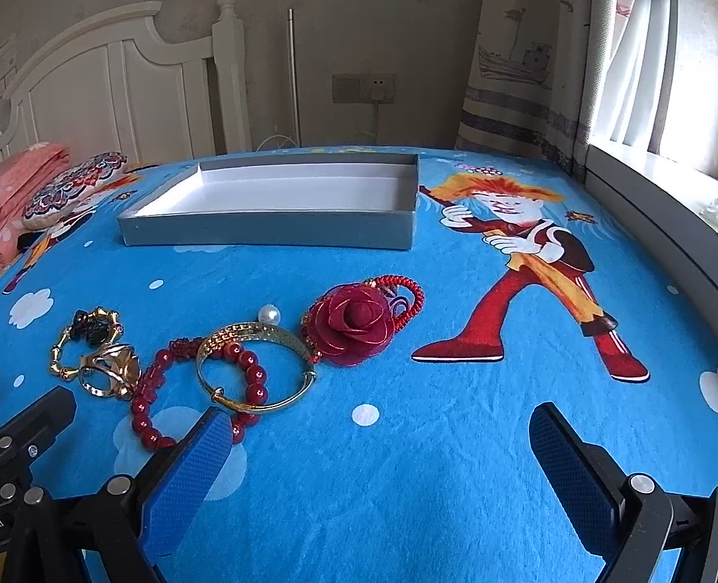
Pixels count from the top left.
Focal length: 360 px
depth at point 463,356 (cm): 19
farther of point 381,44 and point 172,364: point 381,44
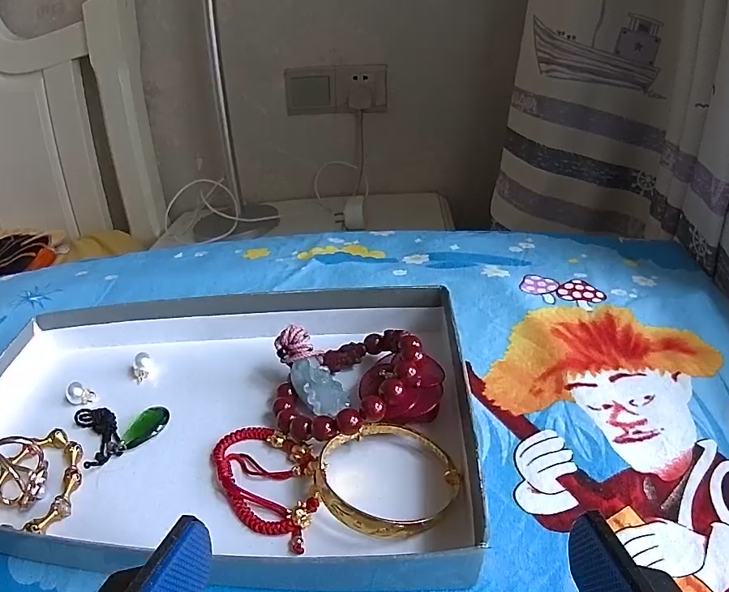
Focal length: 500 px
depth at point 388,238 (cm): 42
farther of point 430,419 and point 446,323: point 446,323
